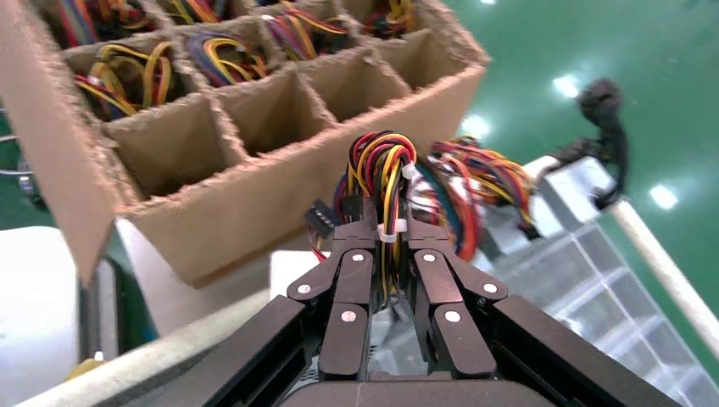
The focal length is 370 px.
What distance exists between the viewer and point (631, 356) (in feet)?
1.776

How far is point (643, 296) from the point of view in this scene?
0.550 m

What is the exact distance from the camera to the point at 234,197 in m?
0.316

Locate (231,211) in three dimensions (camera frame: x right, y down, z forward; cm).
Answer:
(-11.6, 0.3, 33.0)

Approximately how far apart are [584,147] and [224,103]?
19.10 inches

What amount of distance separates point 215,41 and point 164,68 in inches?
2.29

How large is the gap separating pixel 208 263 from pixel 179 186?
96mm

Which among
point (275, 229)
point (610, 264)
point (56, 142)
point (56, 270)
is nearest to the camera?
point (56, 142)

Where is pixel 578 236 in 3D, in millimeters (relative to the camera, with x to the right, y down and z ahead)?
(346, 47, 588)

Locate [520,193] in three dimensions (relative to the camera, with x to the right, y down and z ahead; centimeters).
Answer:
(15.1, -1.3, 35.2)

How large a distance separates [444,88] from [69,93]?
1.108ft

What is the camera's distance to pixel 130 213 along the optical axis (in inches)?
10.43

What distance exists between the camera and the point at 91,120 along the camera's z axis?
0.964 ft

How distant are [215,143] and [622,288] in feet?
2.015

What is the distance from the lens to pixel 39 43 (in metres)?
0.296

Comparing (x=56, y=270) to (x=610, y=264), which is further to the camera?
(x=56, y=270)

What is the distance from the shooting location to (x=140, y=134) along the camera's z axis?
325 millimetres

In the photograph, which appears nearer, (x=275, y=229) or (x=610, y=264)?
(x=275, y=229)

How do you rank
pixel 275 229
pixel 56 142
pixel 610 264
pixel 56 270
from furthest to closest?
pixel 56 270
pixel 610 264
pixel 275 229
pixel 56 142

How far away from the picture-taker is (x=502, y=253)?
0.373m

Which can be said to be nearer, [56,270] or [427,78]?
[427,78]

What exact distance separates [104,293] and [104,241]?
80.6cm

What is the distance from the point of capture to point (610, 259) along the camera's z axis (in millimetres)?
567
